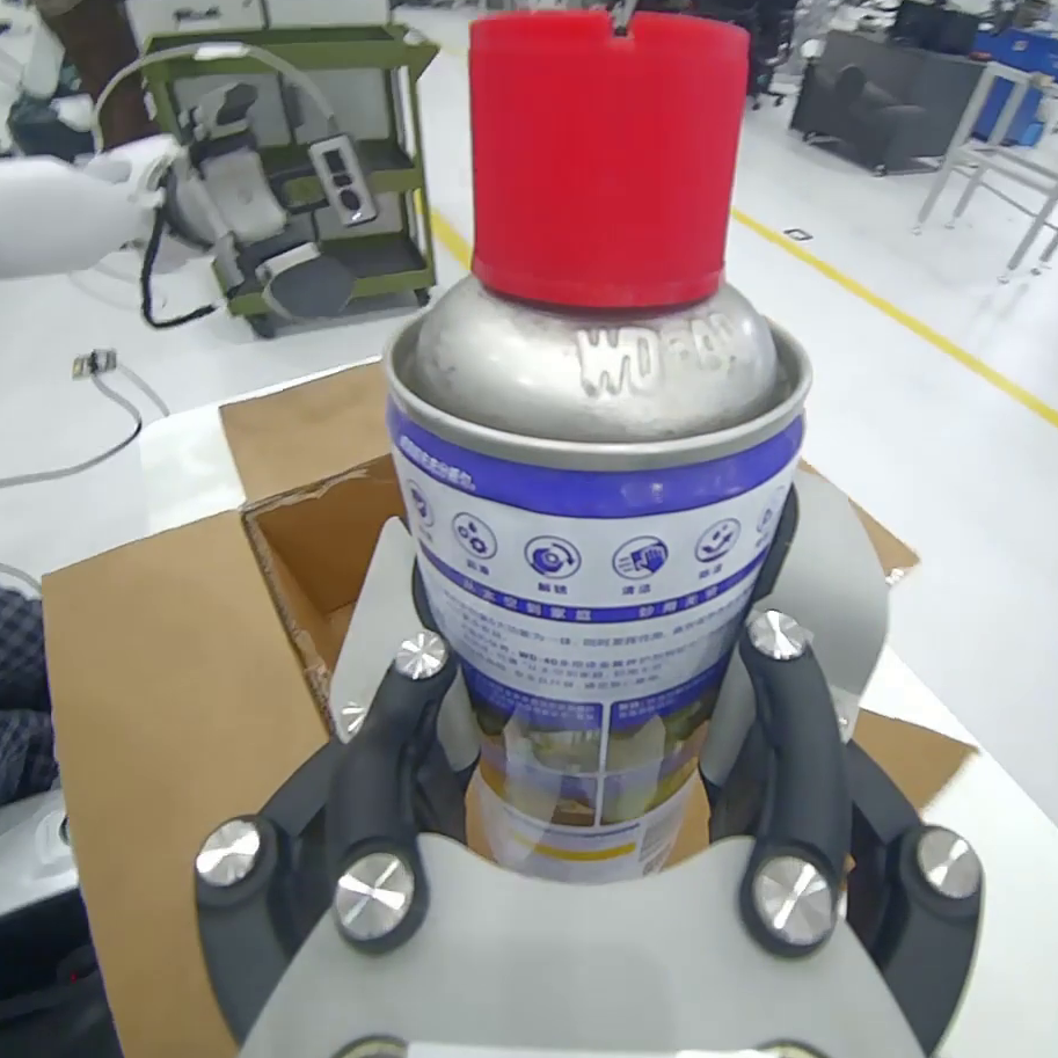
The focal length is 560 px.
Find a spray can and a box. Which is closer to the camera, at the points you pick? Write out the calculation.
Spray can: at (597, 422), depth ≈ 6.4 cm
Box: at (195, 642), depth ≈ 31.4 cm
Comparison: 6.4 < 31.4
Closer: spray can
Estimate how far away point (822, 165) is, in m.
3.408
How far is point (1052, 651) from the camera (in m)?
1.254
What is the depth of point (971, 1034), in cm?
34.0
